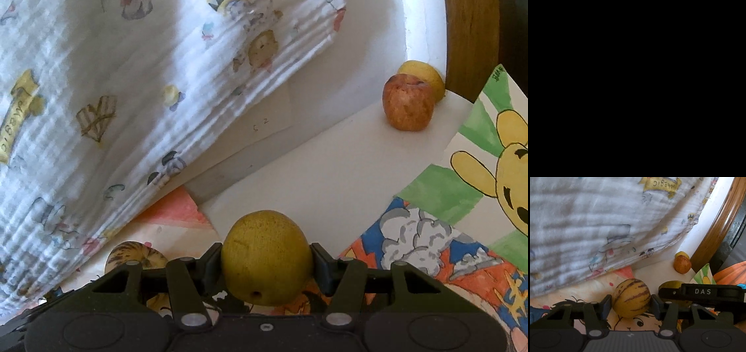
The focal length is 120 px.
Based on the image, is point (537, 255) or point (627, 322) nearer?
point (537, 255)

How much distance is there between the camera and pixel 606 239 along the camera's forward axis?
0.326 feet

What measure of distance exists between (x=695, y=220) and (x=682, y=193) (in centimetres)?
21.1

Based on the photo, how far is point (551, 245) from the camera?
6.2 centimetres

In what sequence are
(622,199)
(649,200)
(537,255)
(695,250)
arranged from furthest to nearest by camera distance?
(695,250)
(649,200)
(622,199)
(537,255)

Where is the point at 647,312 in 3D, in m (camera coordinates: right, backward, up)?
(0.015, -0.180, -0.076)

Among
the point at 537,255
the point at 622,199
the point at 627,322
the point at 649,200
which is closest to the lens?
the point at 537,255

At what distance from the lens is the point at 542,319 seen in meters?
0.055

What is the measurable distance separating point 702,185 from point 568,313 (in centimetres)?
32.2

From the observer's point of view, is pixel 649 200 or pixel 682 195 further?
pixel 682 195

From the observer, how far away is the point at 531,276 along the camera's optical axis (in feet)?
0.197

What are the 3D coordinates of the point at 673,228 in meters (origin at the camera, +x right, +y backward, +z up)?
(0.067, -0.218, 0.069)

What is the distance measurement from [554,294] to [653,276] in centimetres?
22.2

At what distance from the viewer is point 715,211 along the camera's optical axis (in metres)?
0.396

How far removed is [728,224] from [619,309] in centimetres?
51.6

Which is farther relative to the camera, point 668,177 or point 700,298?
point 700,298

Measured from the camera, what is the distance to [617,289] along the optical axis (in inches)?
5.36

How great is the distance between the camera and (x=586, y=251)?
9.1 cm

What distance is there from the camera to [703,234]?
446 millimetres

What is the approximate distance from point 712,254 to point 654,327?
1.382 ft

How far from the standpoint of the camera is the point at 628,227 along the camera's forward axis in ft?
0.356

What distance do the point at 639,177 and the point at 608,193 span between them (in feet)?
0.094

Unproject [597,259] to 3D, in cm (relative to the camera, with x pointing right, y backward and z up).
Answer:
(-3.8, -10.9, 0.5)
